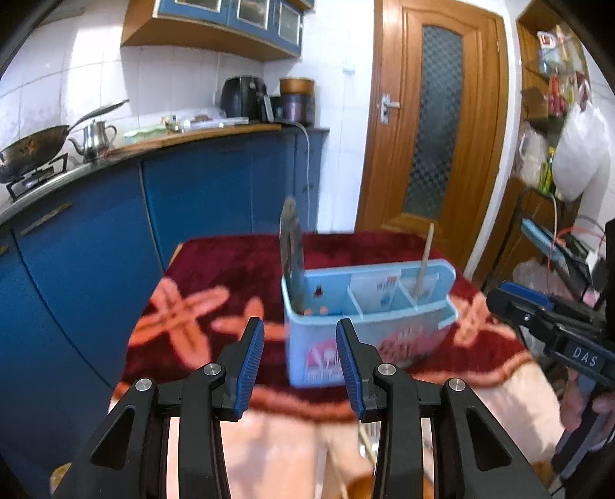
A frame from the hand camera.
Next, the distance between pixel [301, 321] and pixel [208, 71]. Use cm. Number only. 146.0
how far away is pixel [411, 164] from the camera in this shot
Use cm. Number only. 121.9
Relative to the camera, is pixel [322, 243] nearer than pixel [301, 321]? Write 1 for yes and 0 for no. 0
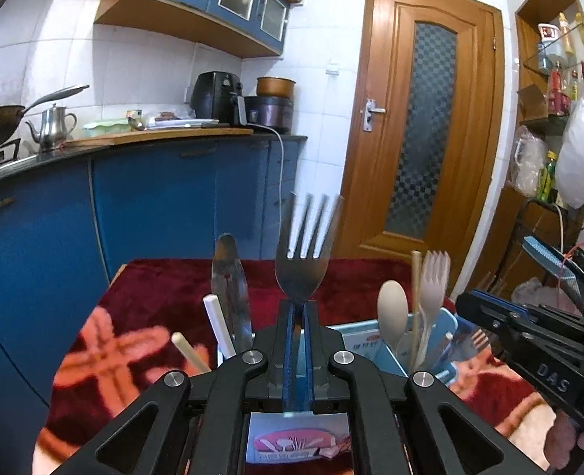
Next, the distance between pixel [475, 169] and pixel [115, 354]. Use cm. Number only. 159.8
how far away is pixel [475, 169] from the camera in this shot
Use cm. Number only. 111.2
Relative to the camera, is pixel [283, 98] nearer than pixel [480, 323]? Write 1 for yes and 0 for no. 0
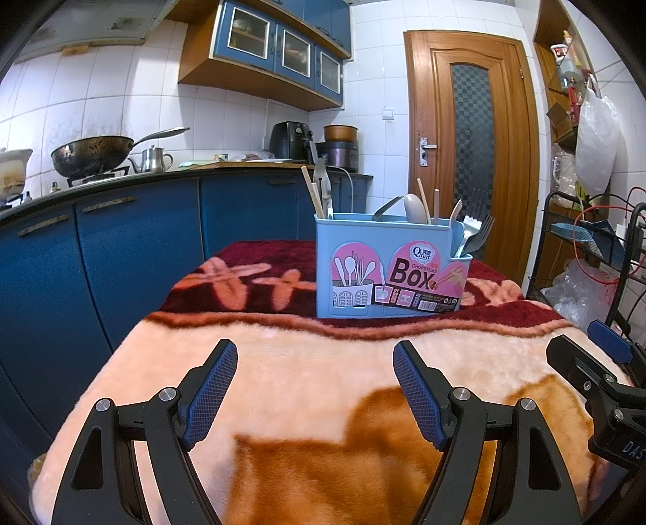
Next, the distance between pixel [425, 122] and pixel [313, 460]. Use cm. Number only. 162.7
how far away is pixel [313, 460] from the camera in this shot
Use cm. Number only. 11.8
Relative to the camera, is pixel [396, 97] nearer than pixel [231, 103]? Write 1 for yes and 0 for no. 0
